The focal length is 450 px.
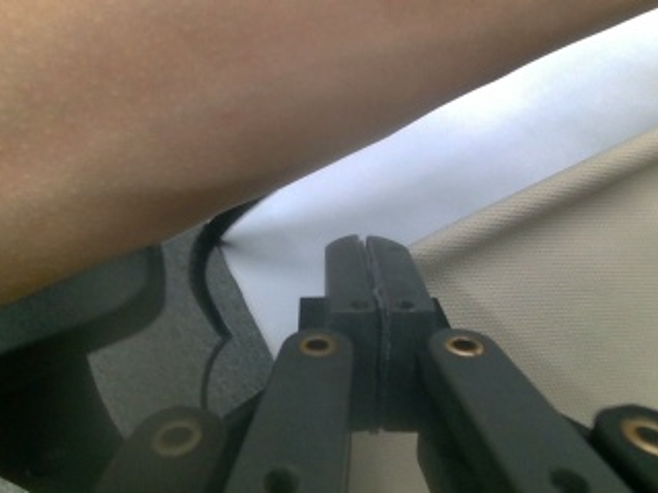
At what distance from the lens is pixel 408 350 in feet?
0.26

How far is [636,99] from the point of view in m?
0.27

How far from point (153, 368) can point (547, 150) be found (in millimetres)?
937

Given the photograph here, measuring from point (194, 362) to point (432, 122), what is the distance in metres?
0.85

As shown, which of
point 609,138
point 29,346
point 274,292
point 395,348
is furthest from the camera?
point 609,138

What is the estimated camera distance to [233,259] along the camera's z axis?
22.6 cm

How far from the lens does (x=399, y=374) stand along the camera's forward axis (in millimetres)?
80

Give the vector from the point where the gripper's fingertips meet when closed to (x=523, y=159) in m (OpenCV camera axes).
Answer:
(0.099, -0.054, 0.134)

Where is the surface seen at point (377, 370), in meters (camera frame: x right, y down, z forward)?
(0.009, 0.023, 0.081)

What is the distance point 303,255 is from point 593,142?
174 millimetres

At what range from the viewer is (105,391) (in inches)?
37.30

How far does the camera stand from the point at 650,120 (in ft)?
0.84

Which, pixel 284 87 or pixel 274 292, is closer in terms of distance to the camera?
pixel 284 87

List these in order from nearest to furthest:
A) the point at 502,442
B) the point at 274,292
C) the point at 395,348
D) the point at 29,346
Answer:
the point at 502,442 < the point at 395,348 < the point at 29,346 < the point at 274,292

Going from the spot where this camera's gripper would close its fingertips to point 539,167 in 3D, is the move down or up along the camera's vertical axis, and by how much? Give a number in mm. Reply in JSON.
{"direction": "up", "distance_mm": 49}

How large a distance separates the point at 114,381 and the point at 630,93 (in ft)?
3.36

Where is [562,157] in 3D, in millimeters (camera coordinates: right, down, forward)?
(128, -49, 246)

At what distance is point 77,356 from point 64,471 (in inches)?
5.95

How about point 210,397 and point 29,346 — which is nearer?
point 29,346

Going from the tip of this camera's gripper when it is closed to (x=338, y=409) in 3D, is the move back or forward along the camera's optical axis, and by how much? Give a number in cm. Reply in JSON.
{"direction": "back", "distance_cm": 5.5}

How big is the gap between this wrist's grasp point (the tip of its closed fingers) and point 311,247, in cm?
11.5

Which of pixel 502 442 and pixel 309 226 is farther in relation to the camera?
pixel 309 226

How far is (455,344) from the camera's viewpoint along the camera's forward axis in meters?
0.07

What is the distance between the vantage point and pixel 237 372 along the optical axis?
3.088 feet

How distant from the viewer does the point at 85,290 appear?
17.3 cm

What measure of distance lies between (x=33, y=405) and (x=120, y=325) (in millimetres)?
92

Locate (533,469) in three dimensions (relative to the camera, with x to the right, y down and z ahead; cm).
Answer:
(2.2, 2.4, 4.8)
